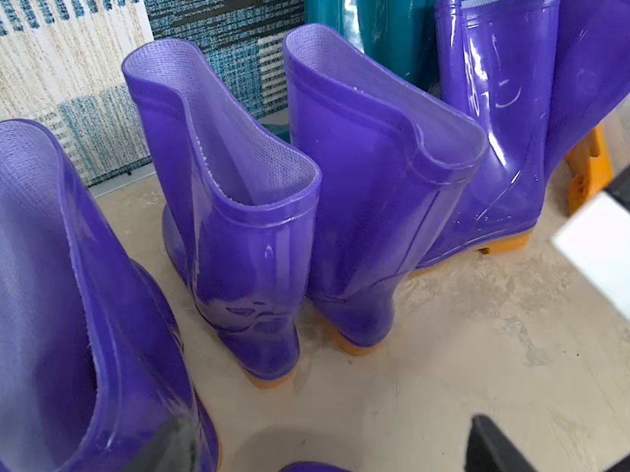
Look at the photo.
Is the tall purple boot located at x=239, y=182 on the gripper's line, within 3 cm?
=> No.
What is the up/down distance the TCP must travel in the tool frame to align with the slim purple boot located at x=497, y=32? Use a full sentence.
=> To line the gripper up with the slim purple boot located at x=497, y=32 in its own frame, it must move 4.5 cm up.
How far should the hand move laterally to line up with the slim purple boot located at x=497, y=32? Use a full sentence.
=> The lateral shift required before the jaws line up with the slim purple boot located at x=497, y=32 is 16.6 cm to the right.
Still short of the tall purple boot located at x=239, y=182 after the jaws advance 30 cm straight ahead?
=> No.
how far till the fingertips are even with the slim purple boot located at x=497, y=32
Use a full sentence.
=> Ignoring sideways offset, the slim purple boot located at x=497, y=32 is ahead of the fingertips along the tool axis by 38.2 cm.
